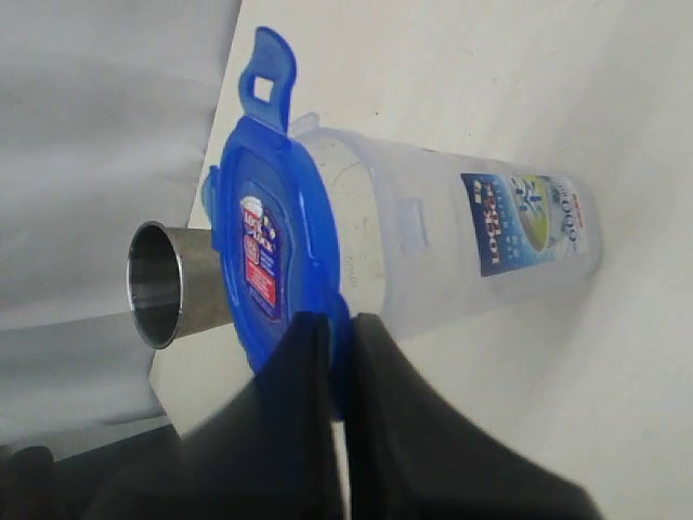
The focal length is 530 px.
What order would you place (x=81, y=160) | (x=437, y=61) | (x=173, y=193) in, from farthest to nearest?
(x=173, y=193), (x=81, y=160), (x=437, y=61)

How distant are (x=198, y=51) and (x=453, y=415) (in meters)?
0.503

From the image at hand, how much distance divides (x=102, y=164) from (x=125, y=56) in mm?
102

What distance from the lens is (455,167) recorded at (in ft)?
0.656

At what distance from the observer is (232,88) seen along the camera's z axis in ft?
1.732

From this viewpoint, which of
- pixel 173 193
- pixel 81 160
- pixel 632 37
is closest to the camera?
pixel 632 37

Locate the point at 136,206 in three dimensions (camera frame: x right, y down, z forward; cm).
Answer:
(-21.3, -3.0, 55.0)

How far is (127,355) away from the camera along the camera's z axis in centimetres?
64.2

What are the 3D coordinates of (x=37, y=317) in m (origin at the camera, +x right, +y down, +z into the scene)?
(-0.307, 0.082, 0.538)

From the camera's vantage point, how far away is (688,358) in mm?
244

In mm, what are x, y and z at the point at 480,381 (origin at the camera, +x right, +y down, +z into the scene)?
(83, 89, 327)

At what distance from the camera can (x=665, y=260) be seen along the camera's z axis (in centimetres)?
25.0

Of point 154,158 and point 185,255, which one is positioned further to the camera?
point 154,158

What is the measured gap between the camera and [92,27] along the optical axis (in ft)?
1.459

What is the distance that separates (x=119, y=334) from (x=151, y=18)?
1.144 feet

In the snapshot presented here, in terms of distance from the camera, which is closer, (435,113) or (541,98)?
(541,98)

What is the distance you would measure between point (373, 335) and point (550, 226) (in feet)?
0.514

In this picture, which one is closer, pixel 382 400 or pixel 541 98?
pixel 382 400

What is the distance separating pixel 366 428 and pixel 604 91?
249 millimetres

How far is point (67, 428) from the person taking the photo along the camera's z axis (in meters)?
0.627

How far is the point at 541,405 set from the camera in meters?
0.298

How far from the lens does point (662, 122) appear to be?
249 millimetres
